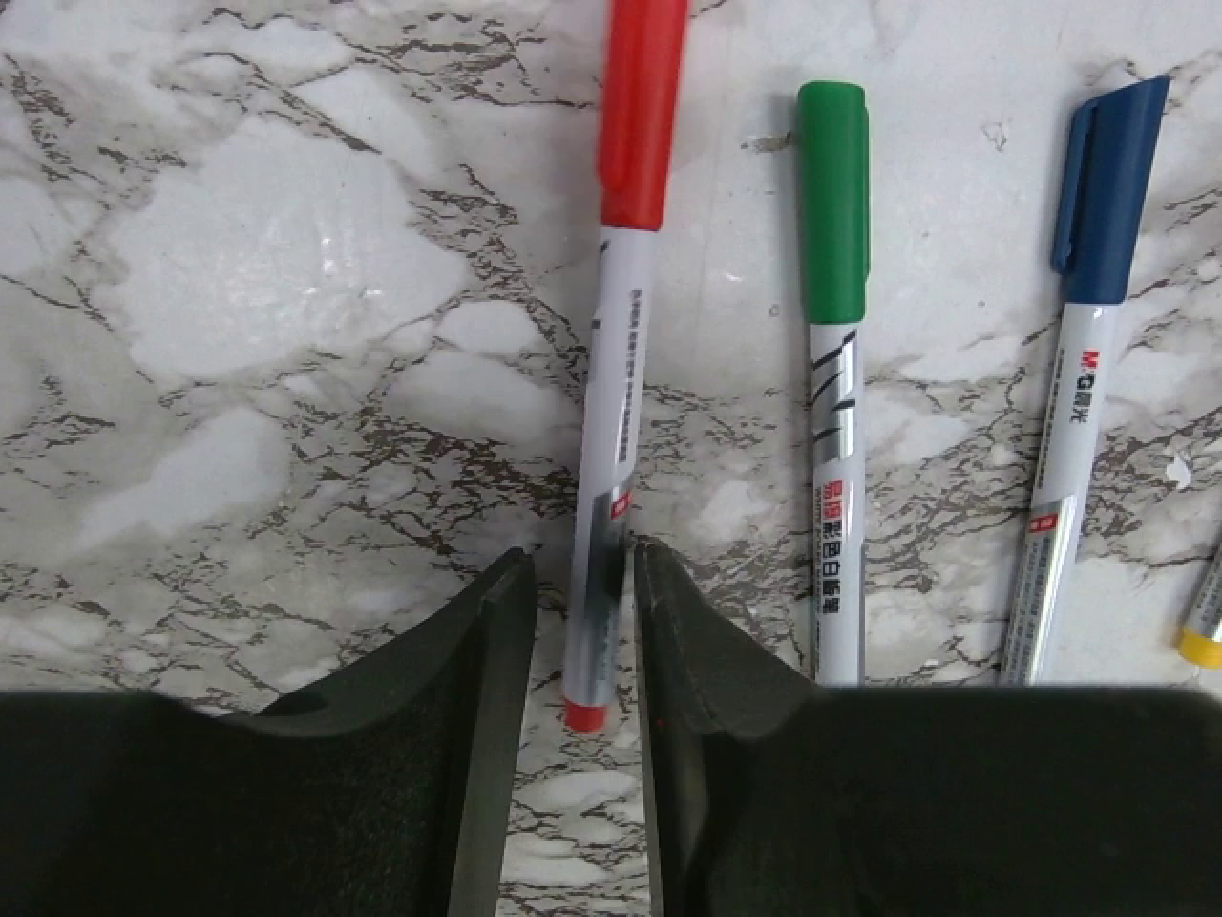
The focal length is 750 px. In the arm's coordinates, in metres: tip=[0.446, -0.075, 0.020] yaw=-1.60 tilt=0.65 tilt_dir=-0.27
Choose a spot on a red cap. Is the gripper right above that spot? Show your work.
Red cap: at (644, 106)
Going straight down, the gripper lands at: (581, 561)
Error right in the image ≈ 0.011 m
Error up in the image ≈ 0.082 m
Image right, in the arm's axes = (cos(yaw), sin(yaw)) = (cos(-1.60), sin(-1.60)) = (-0.029, -1.000)
Image up, in the arm's axes = (-sin(yaw), cos(yaw)) = (1.000, -0.029)
Move = error right · image right + error up · image up = 0.011 · (-0.029, -1.000) + 0.082 · (1.000, -0.029) = (0.082, -0.013) m
Target = tip + move = (0.446, -0.075) + (0.082, -0.013) = (0.528, -0.088) m
Length of the move = √(0.082² + (-0.013)²) = 0.083 m
Lined up (within 0.02 m)? 0.083 ≥ 0.02, so no
